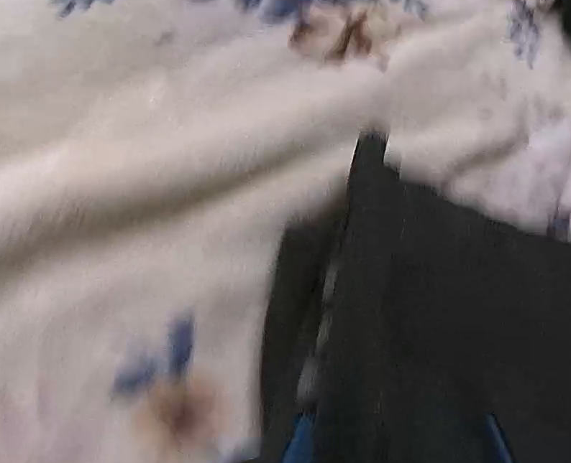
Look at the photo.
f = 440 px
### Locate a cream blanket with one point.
<66, 140>

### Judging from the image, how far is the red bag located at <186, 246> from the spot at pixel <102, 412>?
Not found.

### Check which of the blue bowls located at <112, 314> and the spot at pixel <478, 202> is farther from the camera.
Not in view.

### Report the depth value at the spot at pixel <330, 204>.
199 mm.

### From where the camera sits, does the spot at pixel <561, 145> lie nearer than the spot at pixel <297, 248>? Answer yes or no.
No.

